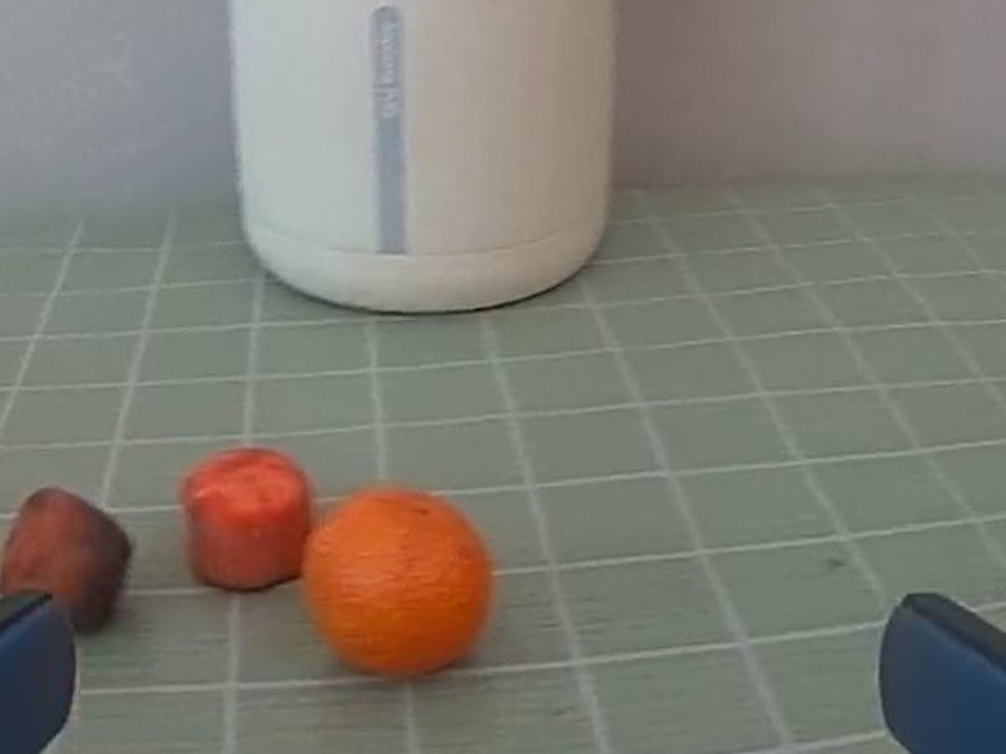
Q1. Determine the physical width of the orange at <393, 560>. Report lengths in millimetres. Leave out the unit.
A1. 38

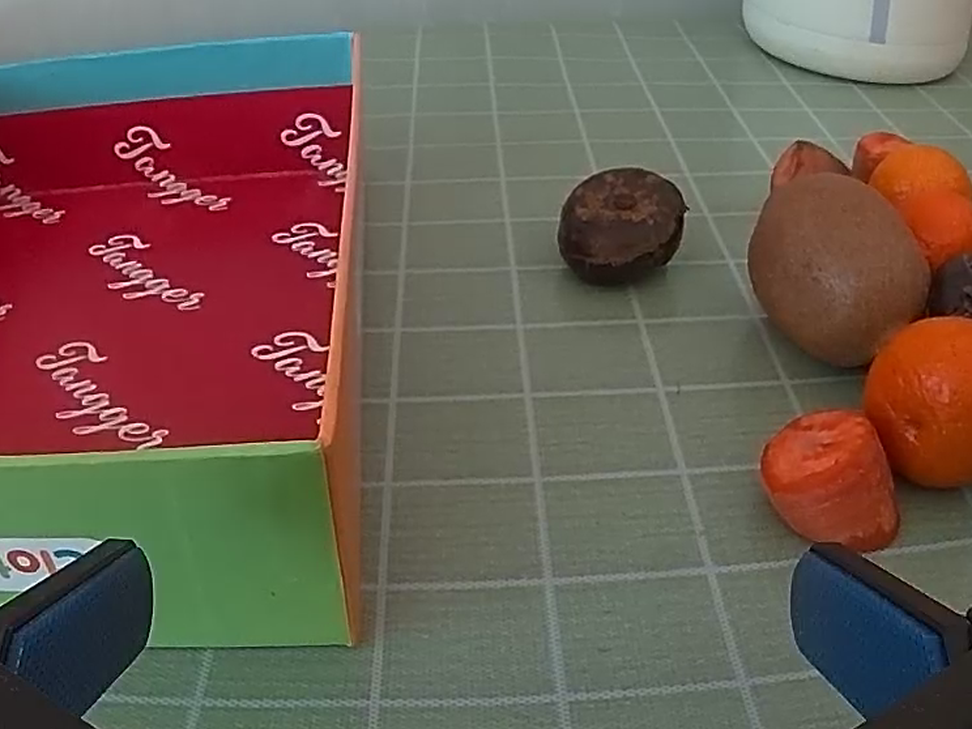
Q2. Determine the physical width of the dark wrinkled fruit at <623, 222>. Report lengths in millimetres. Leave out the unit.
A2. 39

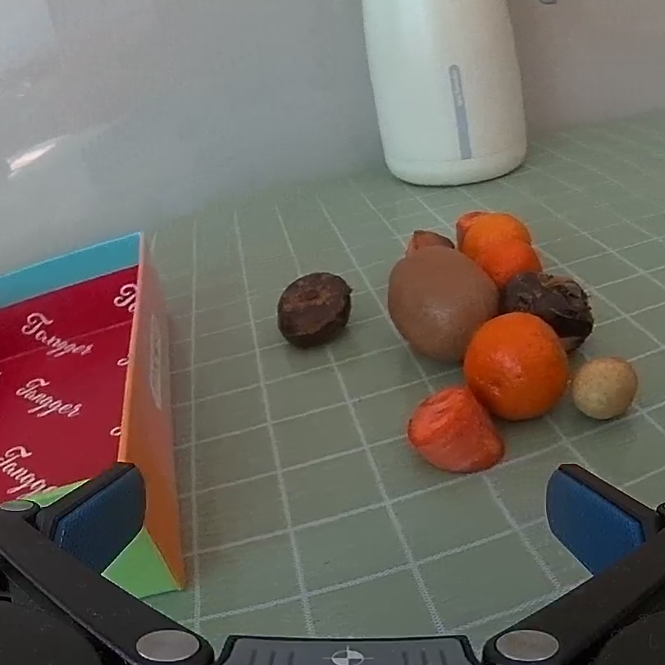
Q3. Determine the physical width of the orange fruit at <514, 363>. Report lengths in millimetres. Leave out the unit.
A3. 40

